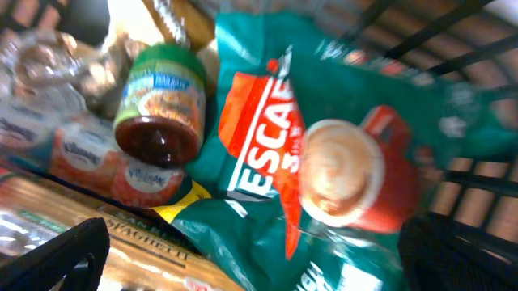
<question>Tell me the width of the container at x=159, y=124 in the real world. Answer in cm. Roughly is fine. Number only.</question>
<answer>6</answer>
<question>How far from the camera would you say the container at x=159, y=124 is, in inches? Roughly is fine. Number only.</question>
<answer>7</answer>
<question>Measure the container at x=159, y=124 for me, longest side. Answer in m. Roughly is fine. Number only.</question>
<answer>0.10</answer>
